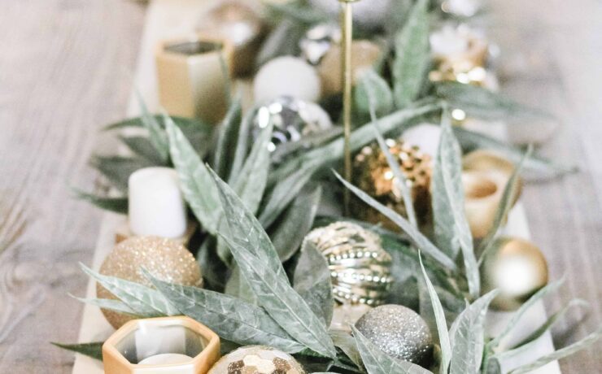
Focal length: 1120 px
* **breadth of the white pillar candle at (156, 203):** 0.040 metres
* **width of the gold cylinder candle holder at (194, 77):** 0.074 metres
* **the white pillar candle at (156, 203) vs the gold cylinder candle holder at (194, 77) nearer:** the white pillar candle
